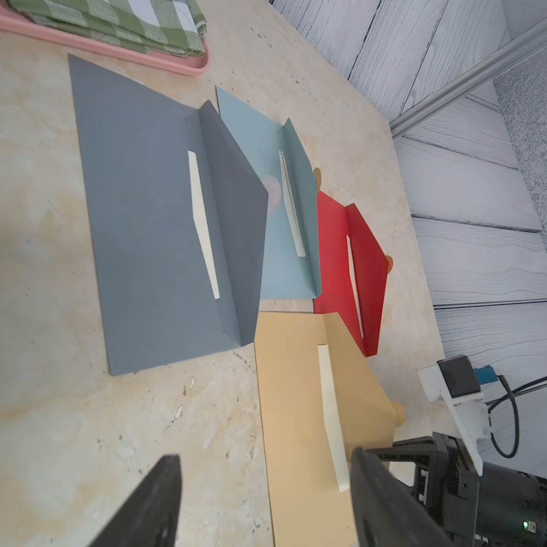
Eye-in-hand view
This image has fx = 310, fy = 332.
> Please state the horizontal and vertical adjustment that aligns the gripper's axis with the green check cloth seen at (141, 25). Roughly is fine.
4in left, 6in up
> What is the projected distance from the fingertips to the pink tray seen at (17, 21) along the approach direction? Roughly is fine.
7in
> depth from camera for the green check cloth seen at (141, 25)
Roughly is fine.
10in
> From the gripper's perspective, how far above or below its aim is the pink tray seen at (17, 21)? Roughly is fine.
6in up
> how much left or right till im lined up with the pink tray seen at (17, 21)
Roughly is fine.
6in left
